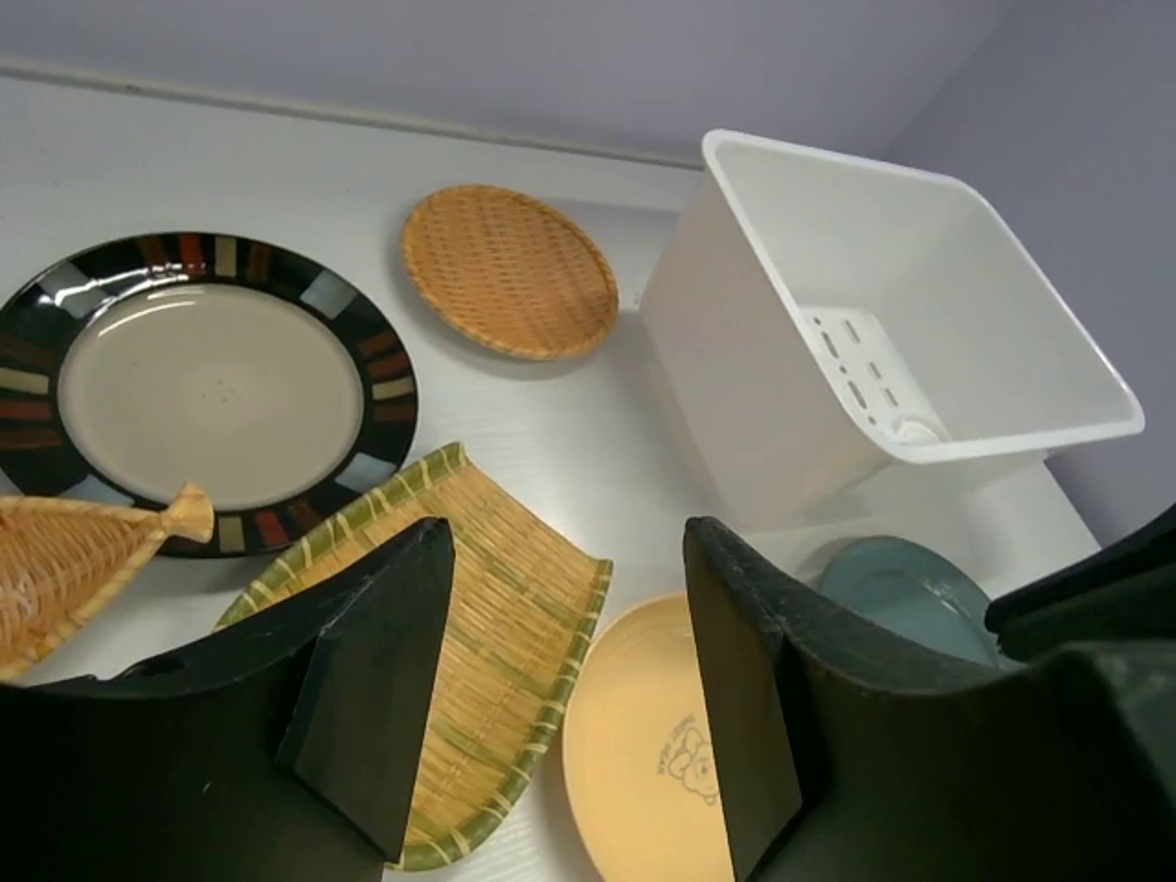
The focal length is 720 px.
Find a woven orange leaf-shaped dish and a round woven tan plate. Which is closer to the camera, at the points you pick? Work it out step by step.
Woven orange leaf-shaped dish: at (70, 552), depth ≈ 32.5 cm
Round woven tan plate: at (508, 271), depth ≈ 57.2 cm
Comparison: 32.5 < 57.2
Closer: woven orange leaf-shaped dish
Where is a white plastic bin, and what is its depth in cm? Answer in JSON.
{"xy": [851, 322], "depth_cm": 71.6}
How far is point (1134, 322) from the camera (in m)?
0.712
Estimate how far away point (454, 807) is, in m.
0.344
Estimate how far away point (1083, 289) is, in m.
0.749
